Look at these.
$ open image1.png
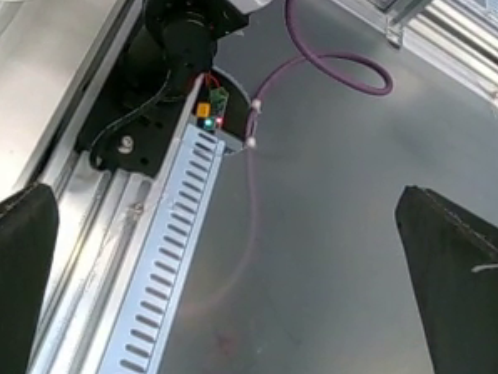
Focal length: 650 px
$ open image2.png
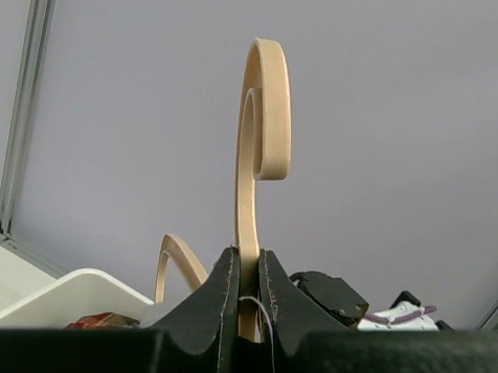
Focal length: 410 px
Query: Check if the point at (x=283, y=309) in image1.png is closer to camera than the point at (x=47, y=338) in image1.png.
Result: no
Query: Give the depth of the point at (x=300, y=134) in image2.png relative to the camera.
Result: 72 centimeters
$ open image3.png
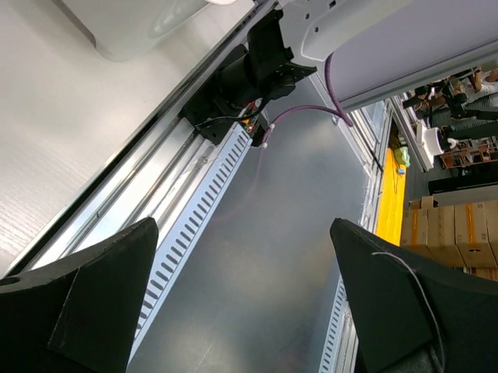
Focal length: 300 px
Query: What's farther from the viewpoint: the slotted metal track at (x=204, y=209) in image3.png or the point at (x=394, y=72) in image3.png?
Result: the point at (x=394, y=72) in image3.png
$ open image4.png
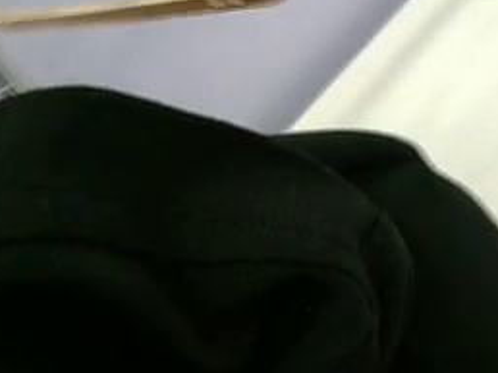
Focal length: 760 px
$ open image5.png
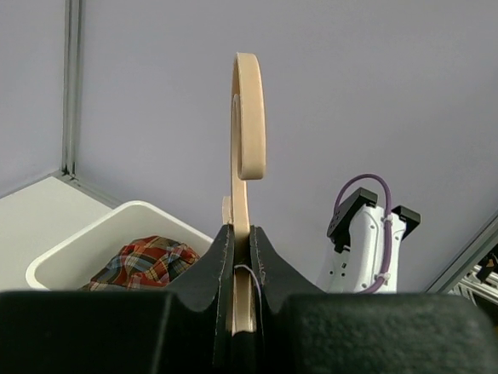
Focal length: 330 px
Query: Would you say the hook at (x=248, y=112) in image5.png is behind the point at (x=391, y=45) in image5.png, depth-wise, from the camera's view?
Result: no
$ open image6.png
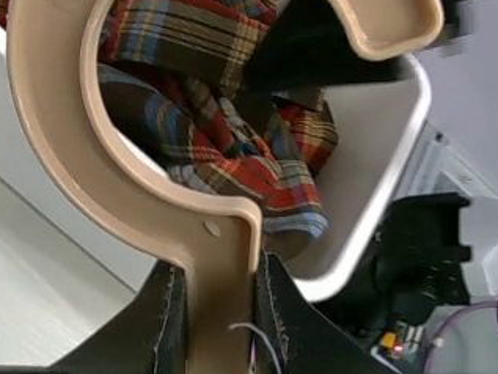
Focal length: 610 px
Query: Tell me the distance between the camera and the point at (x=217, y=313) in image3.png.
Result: 38 centimeters
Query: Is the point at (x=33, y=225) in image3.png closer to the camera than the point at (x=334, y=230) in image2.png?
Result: yes
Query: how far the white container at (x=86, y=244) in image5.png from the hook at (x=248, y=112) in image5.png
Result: 59 centimeters
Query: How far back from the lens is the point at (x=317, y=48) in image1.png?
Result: 71 centimeters
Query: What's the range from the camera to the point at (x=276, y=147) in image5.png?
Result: 74 centimeters
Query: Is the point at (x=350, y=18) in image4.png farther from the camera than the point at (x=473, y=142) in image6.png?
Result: yes
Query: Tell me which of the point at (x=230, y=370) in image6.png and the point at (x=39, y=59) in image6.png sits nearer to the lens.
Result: the point at (x=39, y=59) in image6.png
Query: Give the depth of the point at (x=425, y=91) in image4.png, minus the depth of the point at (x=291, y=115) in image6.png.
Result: 36 centimeters
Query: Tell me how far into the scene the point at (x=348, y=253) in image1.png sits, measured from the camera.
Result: 60 centimeters
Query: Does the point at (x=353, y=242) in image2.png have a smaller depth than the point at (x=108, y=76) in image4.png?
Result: yes
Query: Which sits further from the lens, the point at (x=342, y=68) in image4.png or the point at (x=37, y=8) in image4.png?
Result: the point at (x=342, y=68) in image4.png
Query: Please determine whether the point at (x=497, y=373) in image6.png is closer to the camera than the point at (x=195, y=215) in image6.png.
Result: no
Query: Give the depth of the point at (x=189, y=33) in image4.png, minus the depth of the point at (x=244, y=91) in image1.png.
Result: 31 centimeters
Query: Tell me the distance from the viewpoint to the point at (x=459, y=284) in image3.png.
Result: 7 centimeters
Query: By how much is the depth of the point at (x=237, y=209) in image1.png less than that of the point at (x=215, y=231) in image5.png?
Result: 35 centimeters
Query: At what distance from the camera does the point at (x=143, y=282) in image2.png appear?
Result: 91 centimeters
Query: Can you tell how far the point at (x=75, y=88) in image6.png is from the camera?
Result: 11 centimeters
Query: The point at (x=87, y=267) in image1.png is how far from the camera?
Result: 46 centimeters
